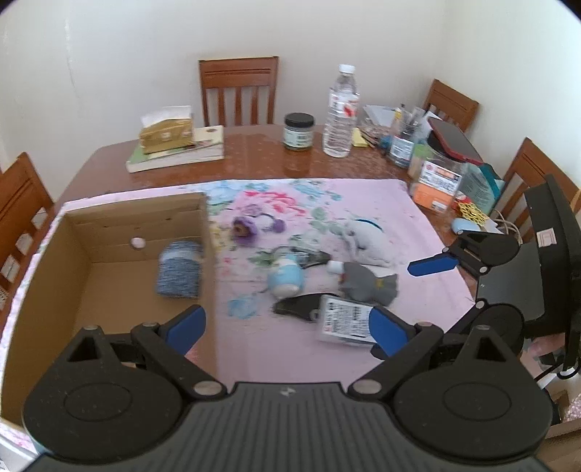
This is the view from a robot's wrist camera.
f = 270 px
To get the dark-lidded jar over to the cardboard box near (89, 277), would it have to move closer to the camera or farther from the camera?
closer
The camera is staying still. Which way should the cardboard box near (89, 277) move so it's centred from side to side in the photo?
right
Compared with the cardboard box near (89, 277), is the dark-lidded jar further right or left in the photo?
right
is a 5 inches opening between the fingers wide enough for the dark-lidded jar? True or false?
True.
which way does the cardboard box near (89, 277) move in the image to get to the dark-lidded jar, up or down?
up
